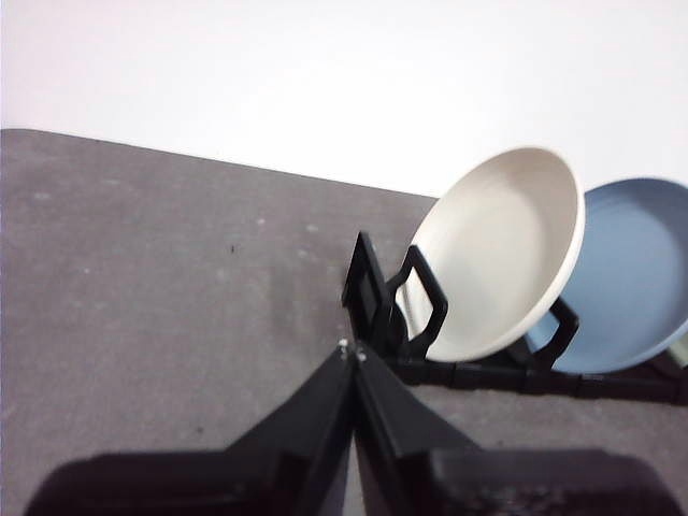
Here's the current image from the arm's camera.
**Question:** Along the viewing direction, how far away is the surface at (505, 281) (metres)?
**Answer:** That's 0.413 metres.

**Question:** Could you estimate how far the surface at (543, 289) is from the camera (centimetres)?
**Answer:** Depth: 34.9 centimetres.

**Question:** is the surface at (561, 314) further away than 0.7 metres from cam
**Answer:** No

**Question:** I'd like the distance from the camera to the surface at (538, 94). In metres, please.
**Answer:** The camera is 0.782 metres from the surface at (538, 94).

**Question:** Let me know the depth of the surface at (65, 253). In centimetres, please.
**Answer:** I'd estimate 45.7 centimetres.

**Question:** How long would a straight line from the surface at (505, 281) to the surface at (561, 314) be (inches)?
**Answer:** That's roughly 2.4 inches.

